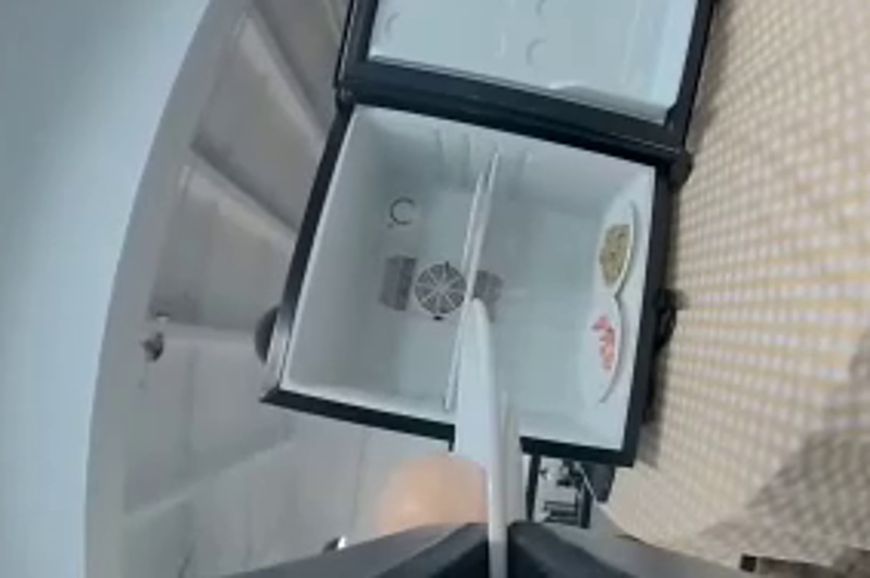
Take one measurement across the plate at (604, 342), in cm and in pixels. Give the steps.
Real size ≈ 15.3 cm
Edge pixels: (601, 293), (601, 398)
Size in the image = 398 - 293 = 105 px
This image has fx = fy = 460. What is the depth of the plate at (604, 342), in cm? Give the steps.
Depth = focal length × real size / size in the image = 460 × 15.3 / 105 = 67.0 cm
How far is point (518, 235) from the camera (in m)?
0.790
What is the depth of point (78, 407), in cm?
120.3
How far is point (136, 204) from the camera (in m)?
1.299
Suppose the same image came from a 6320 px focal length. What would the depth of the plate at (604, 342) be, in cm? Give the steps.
Depth = focal length × real size / size in the image = 6320 × 15.3 / 105 = 920.9 cm
